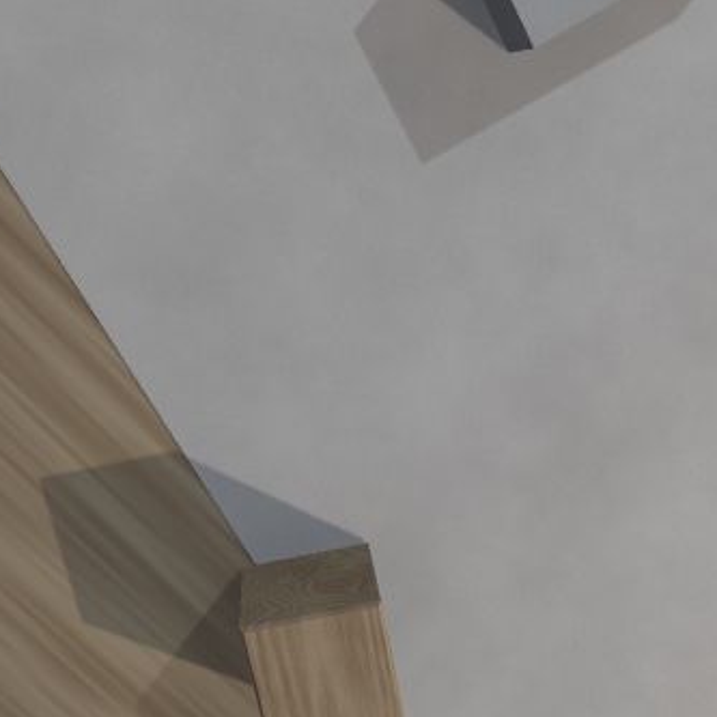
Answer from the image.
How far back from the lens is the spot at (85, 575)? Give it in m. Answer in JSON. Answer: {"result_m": 0.271}
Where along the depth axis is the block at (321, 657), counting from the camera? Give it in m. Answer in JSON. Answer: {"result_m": 0.245}
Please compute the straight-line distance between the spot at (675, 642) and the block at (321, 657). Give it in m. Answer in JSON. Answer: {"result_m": 0.117}
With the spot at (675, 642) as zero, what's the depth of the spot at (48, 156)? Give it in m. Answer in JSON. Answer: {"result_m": -0.056}
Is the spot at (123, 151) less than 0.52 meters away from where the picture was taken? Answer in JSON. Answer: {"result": true}
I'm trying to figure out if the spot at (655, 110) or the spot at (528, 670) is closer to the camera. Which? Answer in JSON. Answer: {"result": "spot at (655, 110)"}
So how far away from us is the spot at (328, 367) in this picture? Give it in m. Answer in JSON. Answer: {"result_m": 0.260}
